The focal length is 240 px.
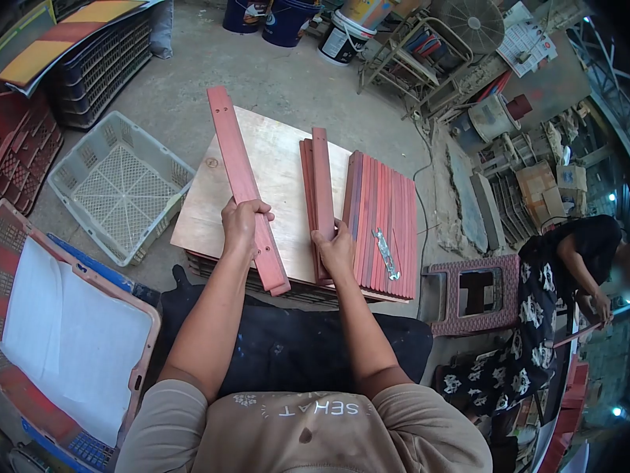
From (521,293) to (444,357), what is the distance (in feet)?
2.07

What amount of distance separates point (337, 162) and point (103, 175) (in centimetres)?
84.5

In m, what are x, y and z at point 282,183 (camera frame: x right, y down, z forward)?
(-0.075, -0.124, 0.554)

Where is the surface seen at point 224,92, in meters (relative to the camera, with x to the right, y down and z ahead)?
(-0.158, -0.262, 0.359)

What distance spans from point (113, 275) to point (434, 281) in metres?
1.28

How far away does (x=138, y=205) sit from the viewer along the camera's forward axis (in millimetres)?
663

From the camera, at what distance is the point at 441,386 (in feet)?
3.01

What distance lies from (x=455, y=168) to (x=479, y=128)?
41.3 cm

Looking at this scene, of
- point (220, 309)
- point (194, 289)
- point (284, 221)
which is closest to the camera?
point (220, 309)

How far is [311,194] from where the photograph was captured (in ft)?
1.79

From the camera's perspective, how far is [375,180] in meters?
0.64

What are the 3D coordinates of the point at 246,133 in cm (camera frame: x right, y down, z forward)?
(-16.8, -26.2, 55.4)

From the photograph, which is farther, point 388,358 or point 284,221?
point 284,221

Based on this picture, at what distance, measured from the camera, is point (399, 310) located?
103.7 cm

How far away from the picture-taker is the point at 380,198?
2.076ft

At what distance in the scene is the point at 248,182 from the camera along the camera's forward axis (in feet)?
1.20

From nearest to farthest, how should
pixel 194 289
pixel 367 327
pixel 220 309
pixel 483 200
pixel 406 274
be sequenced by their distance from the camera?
1. pixel 220 309
2. pixel 194 289
3. pixel 367 327
4. pixel 406 274
5. pixel 483 200

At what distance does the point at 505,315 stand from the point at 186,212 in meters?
1.11

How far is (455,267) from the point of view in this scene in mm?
972

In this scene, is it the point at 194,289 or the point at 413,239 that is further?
the point at 413,239

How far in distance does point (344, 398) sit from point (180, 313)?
0.857ft

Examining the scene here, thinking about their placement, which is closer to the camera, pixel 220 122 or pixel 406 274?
pixel 220 122

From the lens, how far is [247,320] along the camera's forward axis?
0.38 meters
